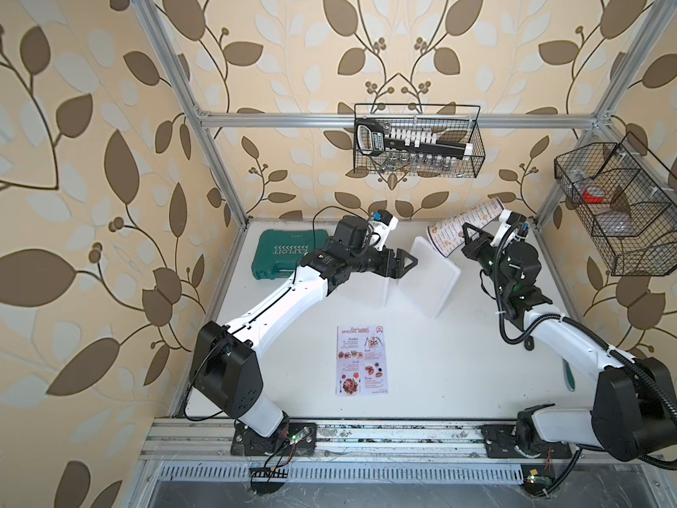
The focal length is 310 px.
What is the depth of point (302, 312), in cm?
54.1
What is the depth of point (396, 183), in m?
1.13
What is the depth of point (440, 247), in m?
0.84
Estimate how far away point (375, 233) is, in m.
0.70
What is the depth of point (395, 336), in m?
0.92
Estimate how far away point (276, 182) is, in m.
1.12
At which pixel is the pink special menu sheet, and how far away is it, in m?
(361, 361), 0.883 m
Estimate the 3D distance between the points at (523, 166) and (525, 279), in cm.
63.7
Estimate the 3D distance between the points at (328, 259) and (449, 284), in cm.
39.8
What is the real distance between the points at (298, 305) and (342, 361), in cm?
43.1
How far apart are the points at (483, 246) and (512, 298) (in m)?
0.13
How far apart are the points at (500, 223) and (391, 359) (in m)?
0.47
